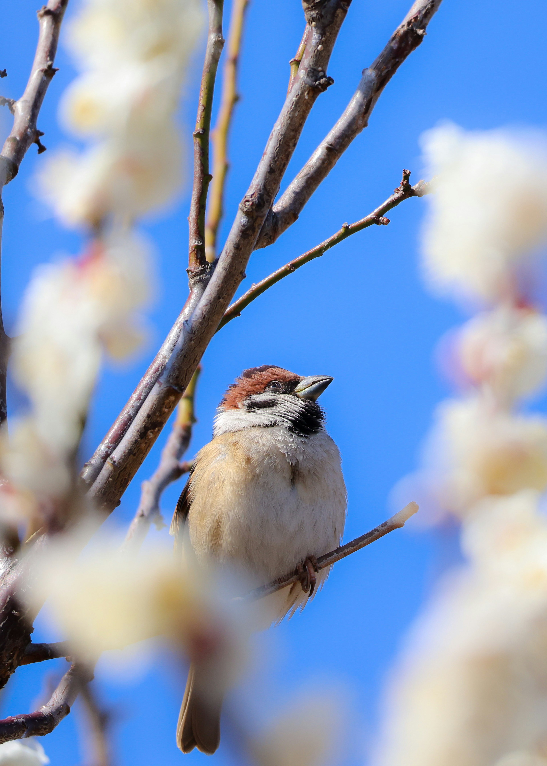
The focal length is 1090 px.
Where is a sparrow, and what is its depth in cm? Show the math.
Position in the image: (260, 505)
Endpoints: (204, 751), (290, 374)
Size in the image = √((290 - 204)² + (751 - 374)²) = 387 px
Physical size ≈ 12.8 cm
Distance = focal length · physical size / size in the image = 1090 · 12.8 / 387 = 36.1 cm
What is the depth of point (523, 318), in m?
0.127
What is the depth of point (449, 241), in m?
0.127
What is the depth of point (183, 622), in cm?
12.8
